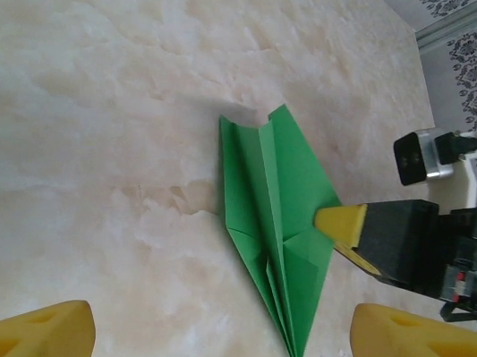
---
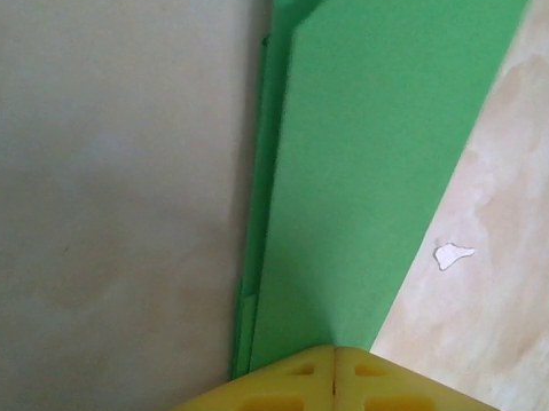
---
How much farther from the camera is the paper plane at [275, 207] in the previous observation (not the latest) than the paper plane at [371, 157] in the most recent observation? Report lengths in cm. 17.4 centimetres.
